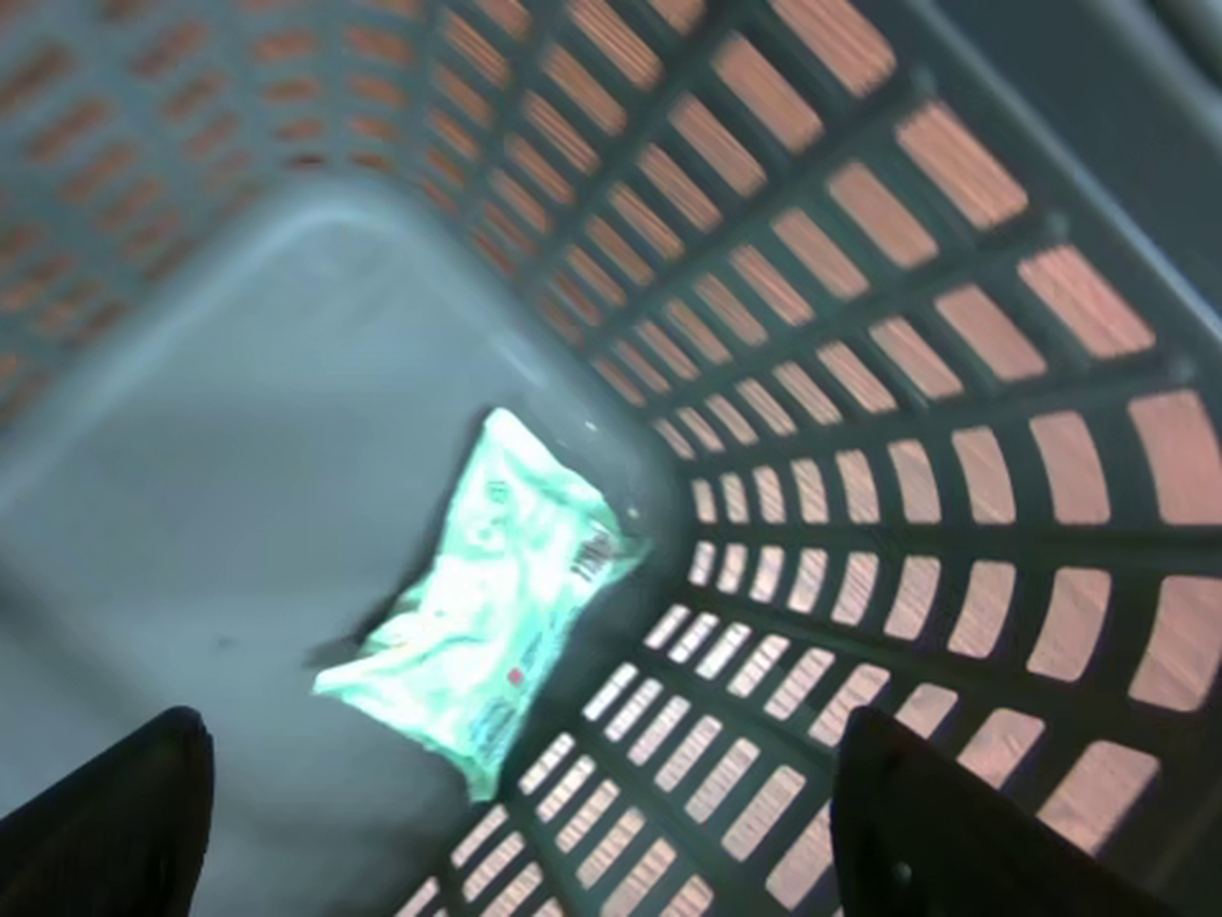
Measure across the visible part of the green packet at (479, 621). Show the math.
Physical size ≈ 12.0 cm
Endpoints: (406, 734), (577, 474)
Apparent size = √((577 - 406)² + (734 - 474)²) = 311 px
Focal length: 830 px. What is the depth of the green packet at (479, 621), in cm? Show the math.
Depth = focal length × physical size / apparent size = 830 × 12.0 / 311 = 32.0 cm
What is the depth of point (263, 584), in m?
0.326
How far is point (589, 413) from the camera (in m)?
0.348
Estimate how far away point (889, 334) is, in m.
0.196
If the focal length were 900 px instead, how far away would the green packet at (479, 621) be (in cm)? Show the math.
Depth = focal length × physical size / apparent size = 900 × 12.0 / 311 = 34.7 cm
